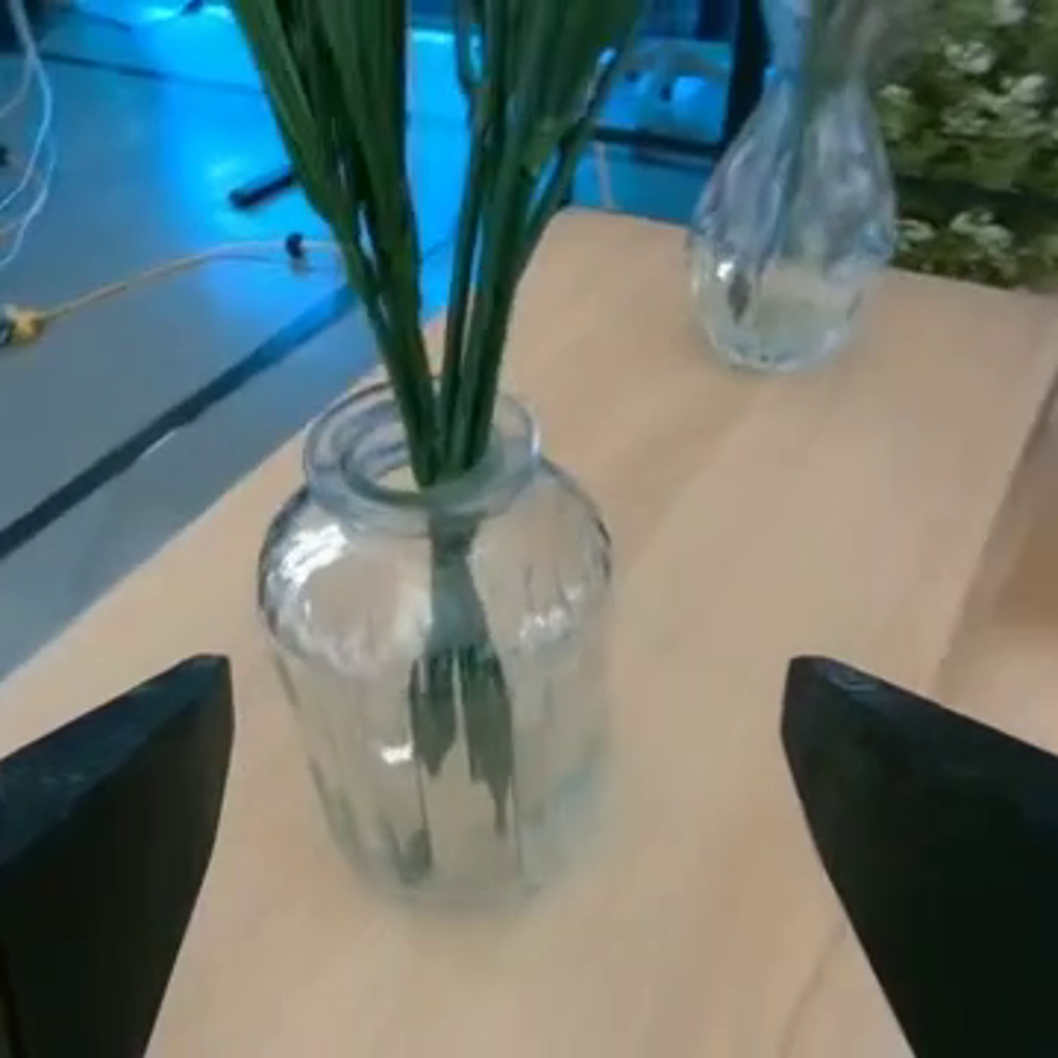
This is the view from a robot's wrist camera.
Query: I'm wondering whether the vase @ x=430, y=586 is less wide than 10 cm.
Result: yes
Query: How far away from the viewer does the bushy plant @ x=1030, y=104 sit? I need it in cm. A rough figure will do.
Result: approximately 37 cm
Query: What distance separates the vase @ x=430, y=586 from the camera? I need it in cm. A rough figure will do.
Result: approximately 14 cm
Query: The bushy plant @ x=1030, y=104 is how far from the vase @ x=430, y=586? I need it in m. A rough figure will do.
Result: approximately 0.38 m
